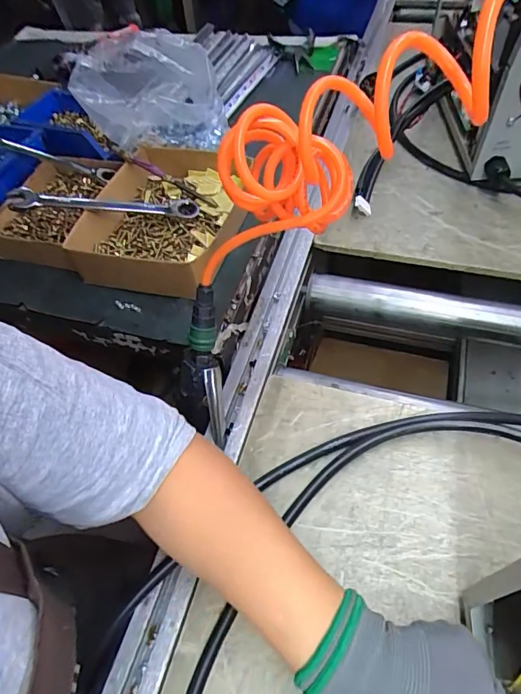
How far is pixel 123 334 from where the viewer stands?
0.51 m

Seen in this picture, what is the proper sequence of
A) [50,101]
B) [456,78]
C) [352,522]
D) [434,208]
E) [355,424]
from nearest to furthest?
[456,78]
[352,522]
[355,424]
[434,208]
[50,101]

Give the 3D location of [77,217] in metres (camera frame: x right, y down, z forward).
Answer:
(-0.233, -0.164, 0.581)

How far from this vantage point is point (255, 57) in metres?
0.85

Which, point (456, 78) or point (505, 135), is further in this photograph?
point (505, 135)

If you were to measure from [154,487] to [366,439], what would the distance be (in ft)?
0.67

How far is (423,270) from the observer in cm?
57.4

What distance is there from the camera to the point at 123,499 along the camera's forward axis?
0.30 m

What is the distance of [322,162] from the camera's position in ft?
1.19

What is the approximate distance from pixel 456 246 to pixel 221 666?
506 millimetres

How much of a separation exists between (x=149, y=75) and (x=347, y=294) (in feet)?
1.26

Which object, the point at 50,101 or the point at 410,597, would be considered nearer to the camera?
the point at 410,597

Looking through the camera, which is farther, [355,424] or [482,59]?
[355,424]

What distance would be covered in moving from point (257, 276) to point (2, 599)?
408 millimetres

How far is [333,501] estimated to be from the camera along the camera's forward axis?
40.3 cm

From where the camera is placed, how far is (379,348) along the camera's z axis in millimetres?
883

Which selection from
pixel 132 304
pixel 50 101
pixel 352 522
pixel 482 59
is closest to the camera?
pixel 482 59

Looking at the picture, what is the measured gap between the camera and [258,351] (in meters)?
0.52

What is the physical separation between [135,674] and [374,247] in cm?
50.4

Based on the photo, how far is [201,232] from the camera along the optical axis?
0.55m

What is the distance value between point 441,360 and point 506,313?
32.0 centimetres

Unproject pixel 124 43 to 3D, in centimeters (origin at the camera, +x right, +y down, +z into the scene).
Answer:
(-16.4, -36.8, 55.3)

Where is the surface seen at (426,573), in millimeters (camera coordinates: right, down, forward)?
(132, 181, 364)
